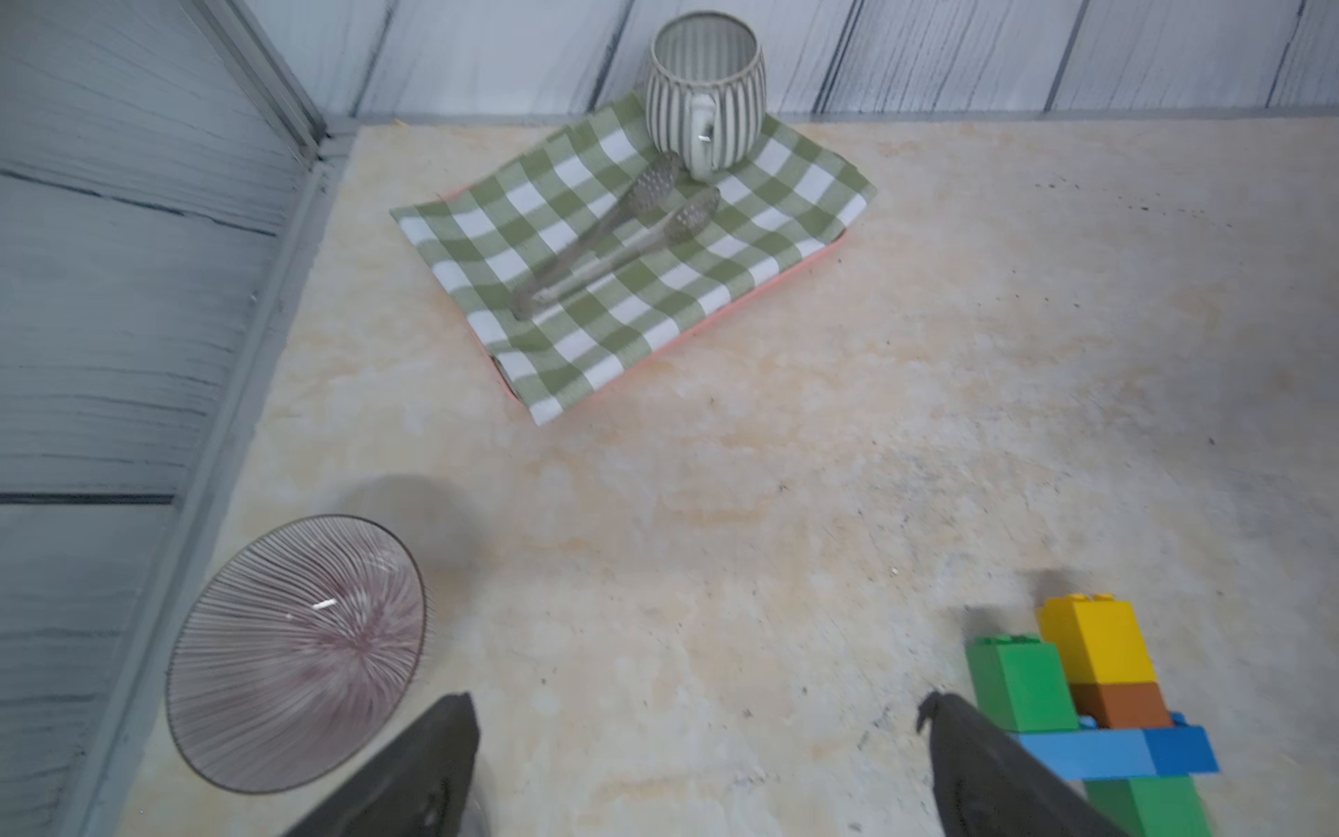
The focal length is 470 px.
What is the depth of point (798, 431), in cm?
28.5
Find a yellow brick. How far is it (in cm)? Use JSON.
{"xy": [1095, 635], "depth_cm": 25.3}
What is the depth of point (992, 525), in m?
0.298
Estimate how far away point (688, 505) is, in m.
0.270
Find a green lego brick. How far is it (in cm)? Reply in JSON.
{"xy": [1015, 667], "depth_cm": 24.8}
